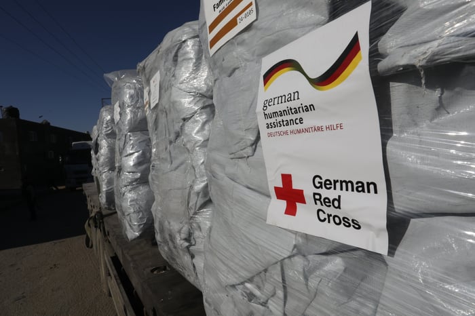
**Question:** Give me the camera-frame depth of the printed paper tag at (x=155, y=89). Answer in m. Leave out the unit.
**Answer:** 2.40

